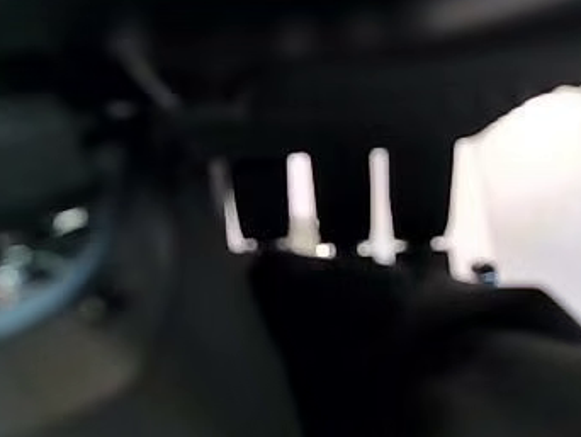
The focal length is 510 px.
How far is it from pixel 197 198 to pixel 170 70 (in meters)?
0.02

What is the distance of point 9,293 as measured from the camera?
0.07 metres

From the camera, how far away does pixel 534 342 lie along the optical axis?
8.5 cm

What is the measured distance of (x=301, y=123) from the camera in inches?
2.75

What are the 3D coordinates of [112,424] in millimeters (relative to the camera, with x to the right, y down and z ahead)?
(-21, 24, 65)

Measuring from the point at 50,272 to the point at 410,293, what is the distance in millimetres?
59

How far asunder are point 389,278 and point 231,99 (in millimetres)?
49

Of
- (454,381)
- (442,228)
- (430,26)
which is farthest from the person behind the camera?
(442,228)

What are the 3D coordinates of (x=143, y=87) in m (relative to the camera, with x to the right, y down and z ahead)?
(-0.019, -0.017, 0.067)

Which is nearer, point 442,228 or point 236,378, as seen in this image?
point 236,378

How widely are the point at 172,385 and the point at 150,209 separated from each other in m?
0.02

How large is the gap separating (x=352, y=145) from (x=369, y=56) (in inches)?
0.83

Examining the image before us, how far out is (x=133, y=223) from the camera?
0.225 ft

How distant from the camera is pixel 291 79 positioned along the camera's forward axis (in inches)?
2.49

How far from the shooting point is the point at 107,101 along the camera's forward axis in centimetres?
6.9

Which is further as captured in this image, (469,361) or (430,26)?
(469,361)

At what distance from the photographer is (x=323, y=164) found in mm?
109

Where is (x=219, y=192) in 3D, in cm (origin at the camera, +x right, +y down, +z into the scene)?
(-1.1, -0.4, 8.3)

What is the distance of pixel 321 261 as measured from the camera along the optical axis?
0.11 meters

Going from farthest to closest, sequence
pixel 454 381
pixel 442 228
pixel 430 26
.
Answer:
pixel 442 228
pixel 454 381
pixel 430 26

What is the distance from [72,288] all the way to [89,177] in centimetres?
1.4

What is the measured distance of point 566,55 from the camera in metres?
0.06
